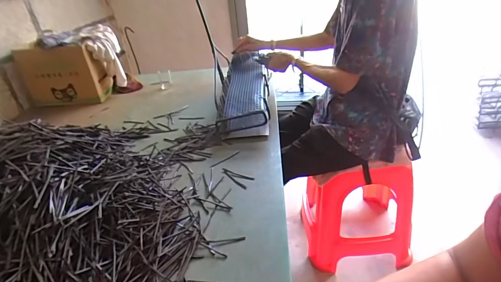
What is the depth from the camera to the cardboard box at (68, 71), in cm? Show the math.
Edge pixels: (24, 82), (112, 78)
Real size parallel to the image plane ≈ 36.9 cm
Apparent size = √((112 − 24)² + (82 − 78)²) = 88 px
Focal length ≈ 320 px
Depth = focal length × real size / apparent size = 320 × 36.9 / 88 = 134.2 cm
